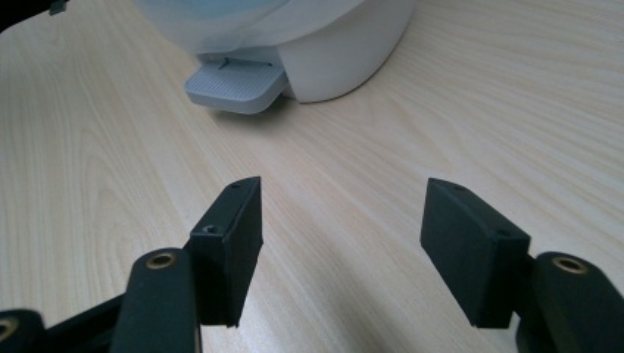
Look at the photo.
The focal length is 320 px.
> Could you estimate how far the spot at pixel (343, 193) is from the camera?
17.2 cm or so.
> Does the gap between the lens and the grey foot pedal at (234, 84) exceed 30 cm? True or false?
false
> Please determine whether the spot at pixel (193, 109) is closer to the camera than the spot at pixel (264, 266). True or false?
false
